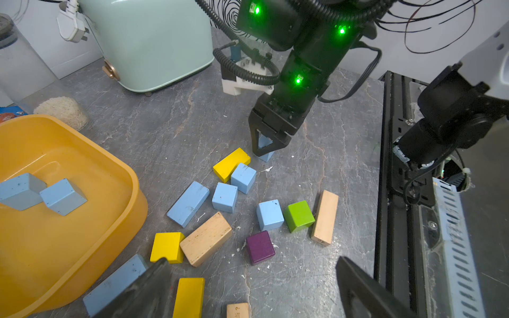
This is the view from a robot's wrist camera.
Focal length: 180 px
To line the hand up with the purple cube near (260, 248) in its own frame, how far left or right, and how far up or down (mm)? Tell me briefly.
Go 9 mm right and 102 mm down.

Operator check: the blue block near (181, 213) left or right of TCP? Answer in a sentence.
Relative to my fingers, the blue block near (181, 213) is on my left.

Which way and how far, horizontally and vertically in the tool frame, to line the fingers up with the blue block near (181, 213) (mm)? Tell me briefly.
It's 101 mm left and 87 mm down.

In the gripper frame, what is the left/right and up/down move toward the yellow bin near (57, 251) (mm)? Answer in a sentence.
It's 248 mm left and 109 mm down in the gripper's frame.

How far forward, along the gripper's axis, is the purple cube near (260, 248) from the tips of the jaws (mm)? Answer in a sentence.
In the pointing direction, the distance still to close between the jaws and the purple cube near (260, 248) is 87 mm.

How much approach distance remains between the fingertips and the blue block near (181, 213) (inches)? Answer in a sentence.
The gripper's remaining advance to be level with the blue block near (181, 213) is 5.1 in.

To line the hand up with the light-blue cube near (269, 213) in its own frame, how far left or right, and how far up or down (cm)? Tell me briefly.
You'd move 2.2 cm right and 8.4 cm down.

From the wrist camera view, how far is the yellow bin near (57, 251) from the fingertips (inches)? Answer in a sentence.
The distance separating the yellow bin near (57, 251) from the fingertips is 11.2 in.

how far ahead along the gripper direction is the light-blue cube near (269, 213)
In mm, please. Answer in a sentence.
Along the gripper's pointing direction, the light-blue cube near (269, 213) lies ahead of the fingertips by 125 mm.

